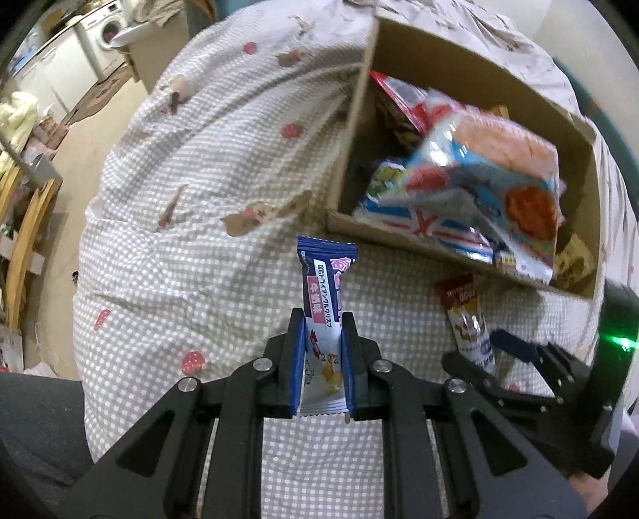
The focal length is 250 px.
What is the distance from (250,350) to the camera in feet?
0.534

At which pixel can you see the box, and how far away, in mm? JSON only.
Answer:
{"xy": [399, 236], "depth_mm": 133}

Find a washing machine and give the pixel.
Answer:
(107,36)

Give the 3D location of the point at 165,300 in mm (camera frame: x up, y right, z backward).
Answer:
(-36, -125, -168)

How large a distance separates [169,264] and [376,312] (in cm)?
17.9

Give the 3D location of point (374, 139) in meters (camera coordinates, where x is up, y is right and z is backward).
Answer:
(0.114, 0.052, -0.217)

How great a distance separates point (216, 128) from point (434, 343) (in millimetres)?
303

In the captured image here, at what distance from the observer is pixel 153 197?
209mm

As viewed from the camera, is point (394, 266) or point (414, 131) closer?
point (414, 131)

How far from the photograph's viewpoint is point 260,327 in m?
0.170

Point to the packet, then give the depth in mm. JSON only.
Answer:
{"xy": [467, 319], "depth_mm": 180}

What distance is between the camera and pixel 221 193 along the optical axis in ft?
0.692

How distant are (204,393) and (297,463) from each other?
0.140m

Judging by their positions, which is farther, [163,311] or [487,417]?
[163,311]

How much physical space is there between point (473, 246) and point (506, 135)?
0.275 feet

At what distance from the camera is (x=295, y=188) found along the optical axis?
0.218 m

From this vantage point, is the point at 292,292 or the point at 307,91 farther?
the point at 307,91

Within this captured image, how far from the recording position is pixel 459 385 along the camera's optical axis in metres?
0.062

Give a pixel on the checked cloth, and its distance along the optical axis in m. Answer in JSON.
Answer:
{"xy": [191, 223], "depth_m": 0.197}

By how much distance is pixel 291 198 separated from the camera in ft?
0.687

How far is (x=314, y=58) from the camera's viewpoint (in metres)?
0.262
